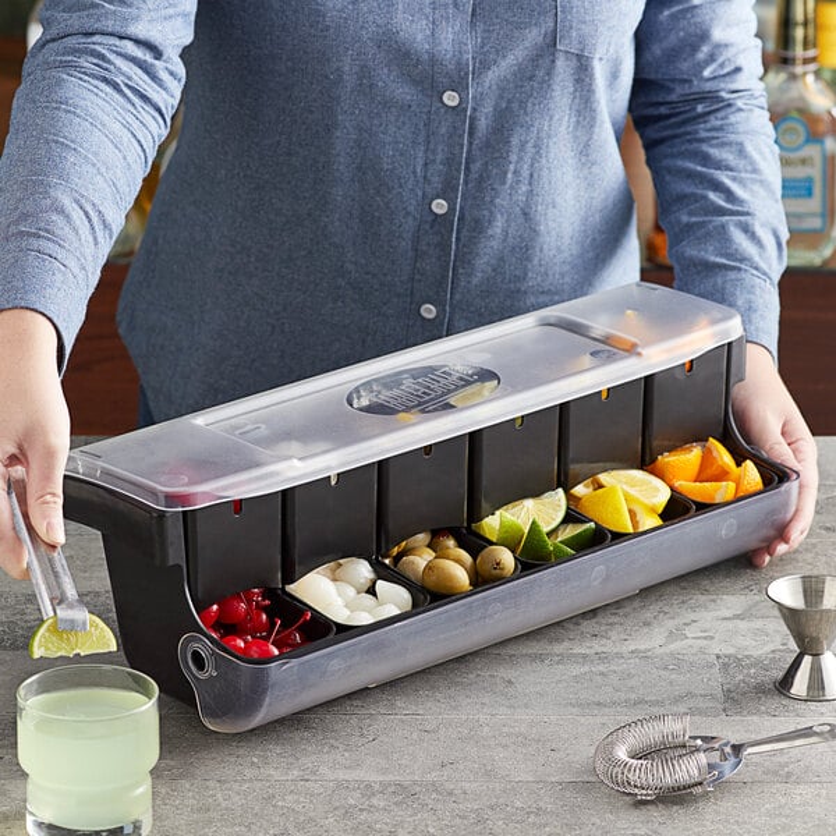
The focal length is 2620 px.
Input: How far does the camera sit from the orange wedge at <707, 491>? Roughly is fine. Answer in a sentence.
Output: The depth of the orange wedge at <707, 491> is 6 feet.
Input: Which of the green olive at <445, 577> and the spot at <702, 35> is at the greater distance from the camera? Answer in a sentence.
Output: Looking at the green olive at <445, 577> and the spot at <702, 35>, the one further back is the spot at <702, 35>.
Input: Which lies at a shorter distance from the camera: the spot at <558, 21> or the lime wedge at <70, 640>? Answer in a sentence.
Output: Between the spot at <558, 21> and the lime wedge at <70, 640>, the one closer to the camera is the lime wedge at <70, 640>.
